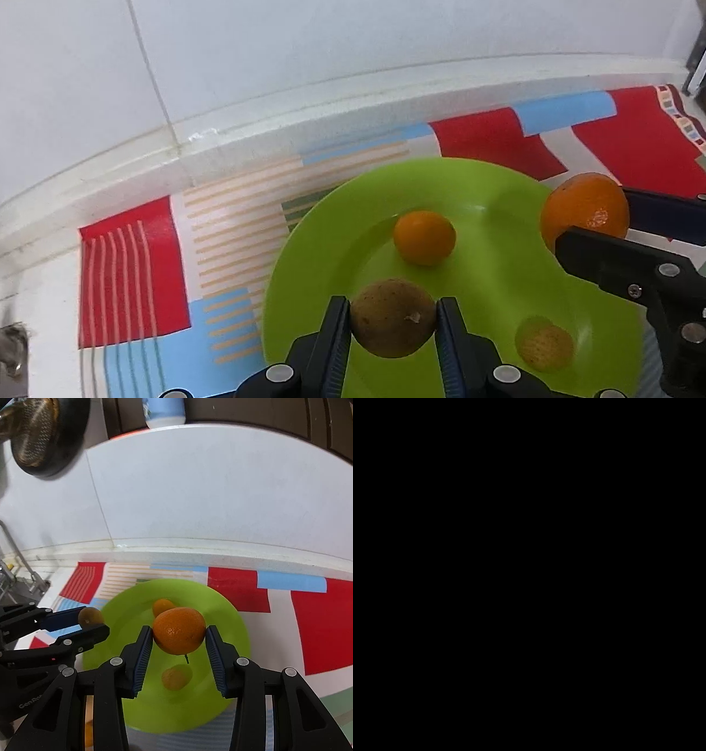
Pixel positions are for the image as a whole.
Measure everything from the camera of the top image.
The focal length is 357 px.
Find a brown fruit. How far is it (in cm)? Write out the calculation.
Location: (393, 317)
Opposite edges: (351, 318), (436, 318)
Apparent size = 436 - 351 = 85 px
True size ≈ 2.6 cm
Distance = focal length * true size / apparent size = 357 * 2.6 / 85 = 10.9 cm
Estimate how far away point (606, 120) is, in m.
0.326
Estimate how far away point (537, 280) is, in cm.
20.5
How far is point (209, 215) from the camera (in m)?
0.218
